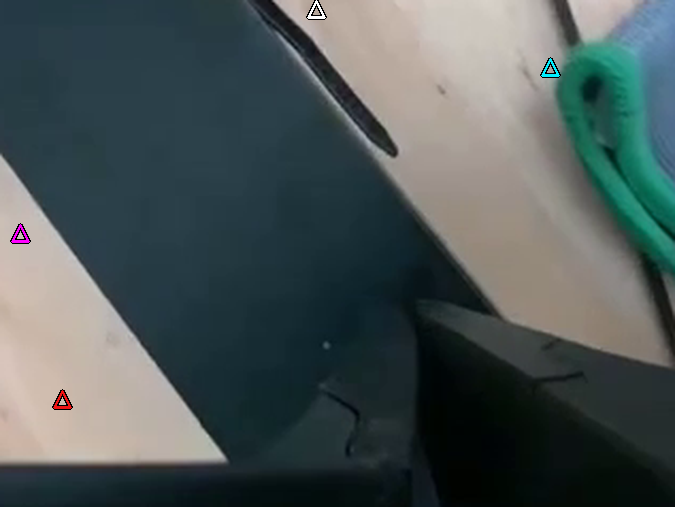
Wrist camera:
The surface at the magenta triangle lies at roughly 174 millimetres from the camera.
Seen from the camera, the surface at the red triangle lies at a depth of 174 millimetres.
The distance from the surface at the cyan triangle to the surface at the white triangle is 56 millimetres.
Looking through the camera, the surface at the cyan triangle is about 154 millimetres away.
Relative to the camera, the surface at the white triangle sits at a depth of 161 millimetres.
